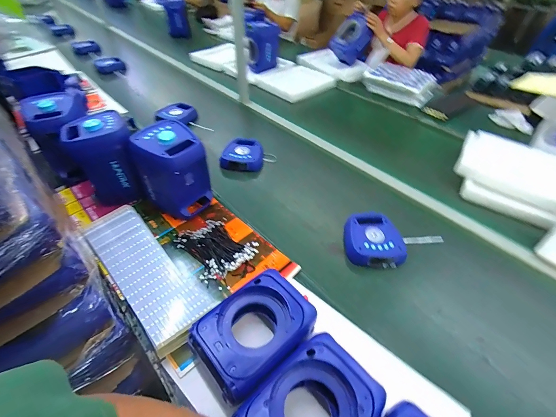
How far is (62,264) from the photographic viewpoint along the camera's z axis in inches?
20.59

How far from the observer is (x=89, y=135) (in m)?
0.730

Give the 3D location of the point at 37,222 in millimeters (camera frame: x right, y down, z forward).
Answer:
(-397, 23, 468)

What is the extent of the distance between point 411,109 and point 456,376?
120.7 cm

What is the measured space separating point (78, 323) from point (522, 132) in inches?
64.38

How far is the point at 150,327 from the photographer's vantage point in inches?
23.98

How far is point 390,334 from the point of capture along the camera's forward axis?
68.9 centimetres

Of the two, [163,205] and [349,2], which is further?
[349,2]

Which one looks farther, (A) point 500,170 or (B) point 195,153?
(A) point 500,170

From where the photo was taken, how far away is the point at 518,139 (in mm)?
1235

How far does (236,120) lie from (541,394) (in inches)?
54.35

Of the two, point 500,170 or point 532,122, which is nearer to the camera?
point 500,170

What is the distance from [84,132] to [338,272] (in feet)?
2.467

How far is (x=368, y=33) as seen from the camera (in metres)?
1.519

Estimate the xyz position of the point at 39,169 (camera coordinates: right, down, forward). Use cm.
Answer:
(-73.1, -11.9, 87.0)

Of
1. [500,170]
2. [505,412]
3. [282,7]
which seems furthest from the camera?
[282,7]

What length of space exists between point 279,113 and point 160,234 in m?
0.876

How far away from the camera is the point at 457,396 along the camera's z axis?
1.975 feet

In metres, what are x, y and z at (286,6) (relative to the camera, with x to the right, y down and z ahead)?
(0.065, -1.537, 2.168)

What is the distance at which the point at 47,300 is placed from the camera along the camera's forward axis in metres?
0.529

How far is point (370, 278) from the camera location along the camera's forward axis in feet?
2.488

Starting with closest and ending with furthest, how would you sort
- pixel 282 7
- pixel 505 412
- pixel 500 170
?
pixel 505 412 → pixel 500 170 → pixel 282 7

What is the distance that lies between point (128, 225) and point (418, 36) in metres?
1.717
